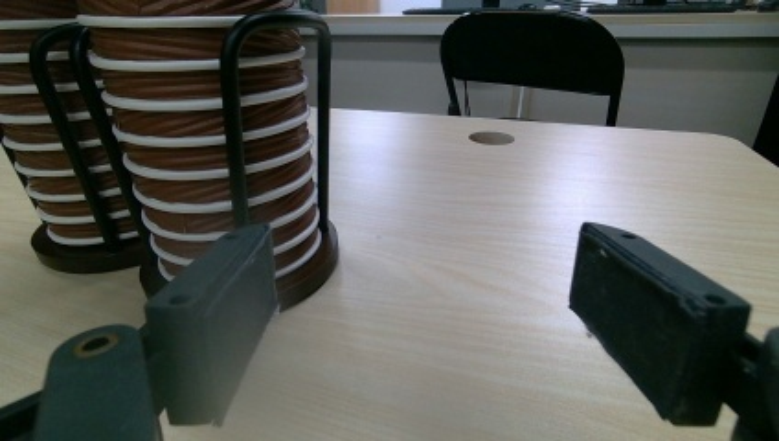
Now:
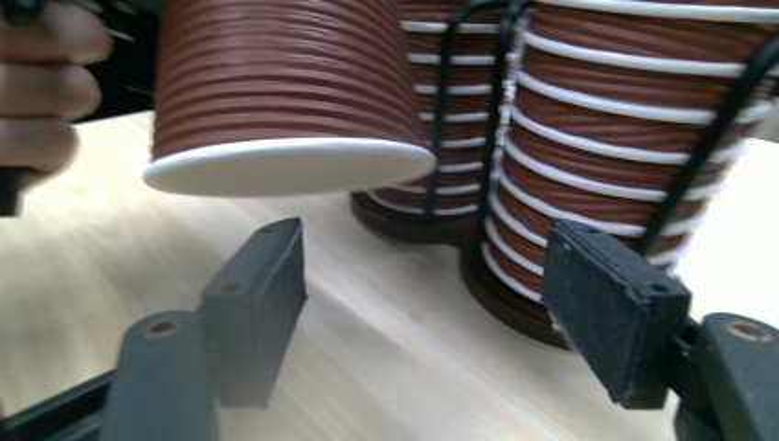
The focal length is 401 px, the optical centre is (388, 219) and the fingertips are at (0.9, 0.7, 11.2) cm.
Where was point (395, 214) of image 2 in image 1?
[77, 248]
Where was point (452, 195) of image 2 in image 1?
[126, 217]
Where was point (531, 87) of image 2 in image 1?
[118, 105]
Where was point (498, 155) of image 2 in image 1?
[129, 175]
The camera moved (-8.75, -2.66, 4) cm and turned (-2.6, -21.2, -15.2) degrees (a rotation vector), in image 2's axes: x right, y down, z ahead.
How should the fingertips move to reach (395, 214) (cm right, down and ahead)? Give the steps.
In image 1: (77, 248)
Lens distortion: small
Corrected for the turn = (77, 248) rotated by (2.6, 21.2, 15.2) degrees = (272, 176)
Disparity in x = 272 - 395 = -123 px
Pixels from centre = 272 - 388 = -116 px
Depth = (focal length · move right - pixels from centre · move ahead) / disparity = (401 · (-8.75) - (-116) · 4) / (-123) = (-3508.75 - (-464)) / (-123) = -3044.75 / (-123) = 24.8 cm
Right of the camera = (x - centre x) · depth / focal length = (395 - 388) · 24.8 / 401 = 0.4 cm
Down from the camera = (y - centre y) · depth / focal length = (214 - 219) · 24.8 / 401 = -0.3 cm
From the fingertips = (right, down, depth) - fingertips = (0.4, -0.3, 24.8) - (0.9, 0.7, 11.2) = (-0.5, -1.0, 13.6) cm
Would the fingertips close on that exact spot? no
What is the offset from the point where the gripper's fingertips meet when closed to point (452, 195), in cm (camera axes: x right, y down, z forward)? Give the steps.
In image 1: (126, 217)
Lens distortion: small
Corrected for the turn = (126, 217) rotated by (2.6, 21.2, 15.2) degrees = (311, 159)
Disparity in x = 311 - 452 = -141 px
Pixels from centre = 311 - 388 = -77 px
Depth = (focal length · move right - pixels from centre · move ahead) / disparity = (401 · (-8.75) - (-77) · 4) / (-141) = (-3508.75 - (-308)) / (-141) = -3200.75 / (-141) = 22.7 cm
Right of the camera = (x - centre x) · depth / focal length = (452 - 388) · 22.7 / 401 = 3.6 cm
Down from the camera = (y - centre y) · depth / focal length = (195 - 219) · 22.7 / 401 = -1.4 cm
From the fingertips = (right, down, depth) - fingertips = (3.6, -1.4, 22.7) - (0.9, 0.7, 11.2) = (2.7, -2.1, 11.5) cm
Would the fingertips close on that exact spot? no
